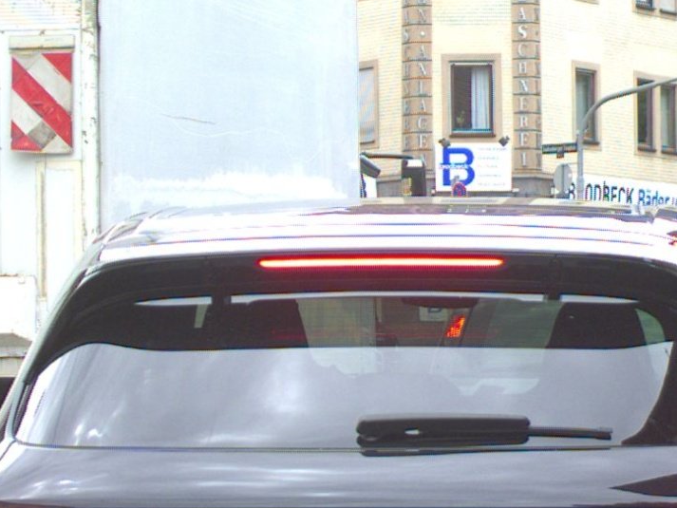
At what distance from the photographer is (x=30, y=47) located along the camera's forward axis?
43.4ft

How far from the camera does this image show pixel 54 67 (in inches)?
515

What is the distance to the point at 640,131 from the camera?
71855 millimetres

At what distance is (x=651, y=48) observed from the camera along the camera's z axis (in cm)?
7242

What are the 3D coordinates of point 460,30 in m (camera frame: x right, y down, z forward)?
(2.57, -4.70, 69.02)

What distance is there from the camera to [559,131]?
69.0 meters

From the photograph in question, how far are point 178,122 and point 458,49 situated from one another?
181 feet

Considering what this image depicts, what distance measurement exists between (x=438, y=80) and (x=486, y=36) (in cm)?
139

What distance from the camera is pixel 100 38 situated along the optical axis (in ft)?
43.3

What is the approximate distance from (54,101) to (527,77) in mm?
56142

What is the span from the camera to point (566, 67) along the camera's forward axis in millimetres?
69208

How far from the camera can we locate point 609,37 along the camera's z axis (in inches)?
2791

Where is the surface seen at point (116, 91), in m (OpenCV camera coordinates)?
(-0.89, -0.65, 13.19)

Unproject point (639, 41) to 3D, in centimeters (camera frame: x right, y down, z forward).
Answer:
(667, -469, 7197)

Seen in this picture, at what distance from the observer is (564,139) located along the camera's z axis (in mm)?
69044

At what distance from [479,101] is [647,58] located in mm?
5224
